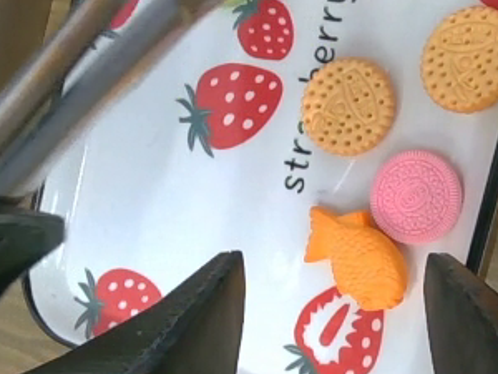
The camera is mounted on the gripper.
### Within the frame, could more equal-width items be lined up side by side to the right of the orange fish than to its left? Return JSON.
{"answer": "no"}

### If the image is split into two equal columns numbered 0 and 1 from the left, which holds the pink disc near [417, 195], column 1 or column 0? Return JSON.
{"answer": "column 1"}

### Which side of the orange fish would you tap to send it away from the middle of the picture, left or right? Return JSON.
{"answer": "left"}

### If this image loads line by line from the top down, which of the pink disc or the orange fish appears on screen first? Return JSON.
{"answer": "the pink disc"}

